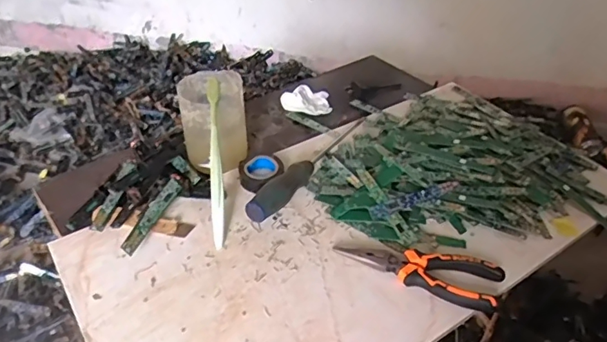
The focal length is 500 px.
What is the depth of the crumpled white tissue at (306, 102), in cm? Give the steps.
Edge pixels: (279, 99), (333, 109)
Real size parallel to the image plane ≈ 8.0 cm
Size in pixels = √((333 − 279)² + (109 − 99)²) = 55 px
Depth = focal length × real size ÷ size in pixels = 500 × 8.0 ÷ 55 = 72.7 cm
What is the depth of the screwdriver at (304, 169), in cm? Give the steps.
Edge pixels: (253, 221), (364, 117)
Real size parallel to the image plane ≈ 18.7 cm
Size in pixels = √((364 − 253)² + (221 − 117)²) = 152 px
Depth = focal length × real size ÷ size in pixels = 500 × 18.7 ÷ 152 = 61.5 cm
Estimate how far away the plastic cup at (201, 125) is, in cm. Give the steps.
Edge pixels: (199, 71), (207, 173)
Real size parallel to the image plane ≈ 12.3 cm
Size in pixels = √((207 − 199)² + (173 − 71)²) = 102 px
Depth = focal length × real size ÷ size in pixels = 500 × 12.3 ÷ 102 = 60.3 cm
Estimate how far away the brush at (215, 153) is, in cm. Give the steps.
Edge pixels: (213, 78), (219, 250)
Real size parallel to the image plane ≈ 18.5 cm
Size in pixels = √((219 − 213)² + (250 − 78)²) = 172 px
Depth = focal length × real size ÷ size in pixels = 500 × 18.5 ÷ 172 = 53.8 cm
